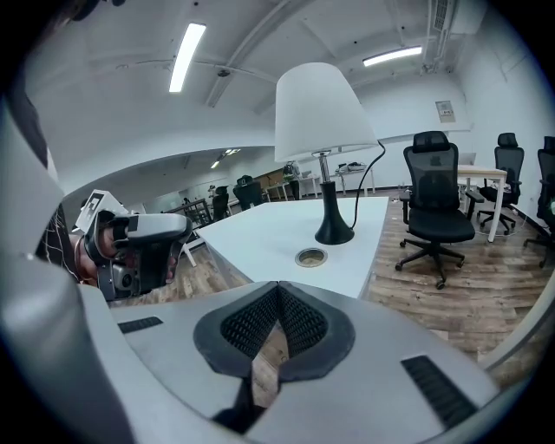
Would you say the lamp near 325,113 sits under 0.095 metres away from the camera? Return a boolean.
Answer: false
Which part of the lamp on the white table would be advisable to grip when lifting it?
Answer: The dark base or stem
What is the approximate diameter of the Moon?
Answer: The Moon is approximately 3,474 kilometres in diameter.
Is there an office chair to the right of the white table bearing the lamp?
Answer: Yes, there is.
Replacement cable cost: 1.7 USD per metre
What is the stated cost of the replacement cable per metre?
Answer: 1.7 USD
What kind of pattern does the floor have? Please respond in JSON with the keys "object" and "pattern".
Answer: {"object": "floor", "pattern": "wood-grain planks"}
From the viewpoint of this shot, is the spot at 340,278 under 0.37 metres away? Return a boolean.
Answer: true
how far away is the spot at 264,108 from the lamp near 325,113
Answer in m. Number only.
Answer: 4.63
